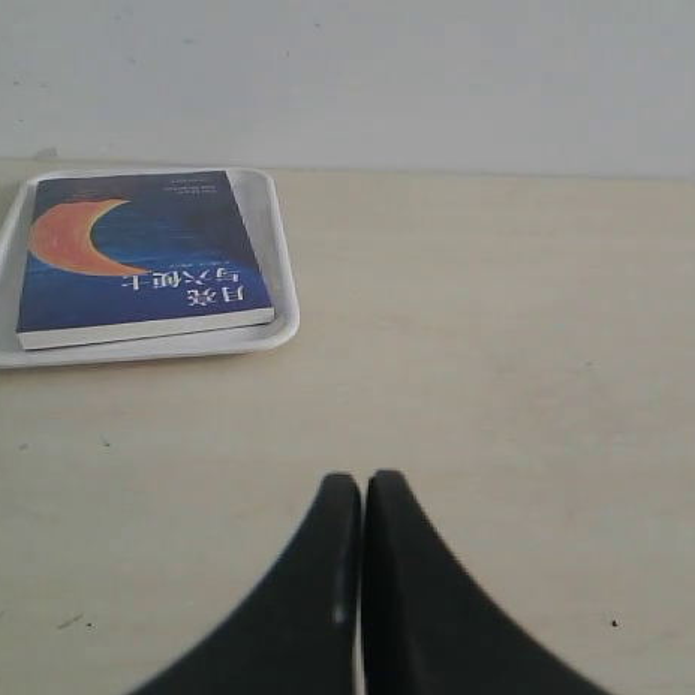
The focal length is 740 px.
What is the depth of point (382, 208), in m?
0.626
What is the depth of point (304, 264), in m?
0.539
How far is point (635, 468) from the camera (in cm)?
38.8
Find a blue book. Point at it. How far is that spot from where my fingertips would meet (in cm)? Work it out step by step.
Where the fingertips would meet: pixel (367, 527), depth ≈ 12.0 cm
Blue book: pixel (138, 255), depth ≈ 50.3 cm
Ahead = object depth − fingertip depth = 50.3 − 12.0 = 38.3 cm
Right of the fingertips ≈ -15.7 cm
Down from the fingertips ≈ -8.3 cm
Distance = √(ahead² + right² + down²) = √(38.3² + (-15.7)² + (-8.3)²) = 42.2 cm
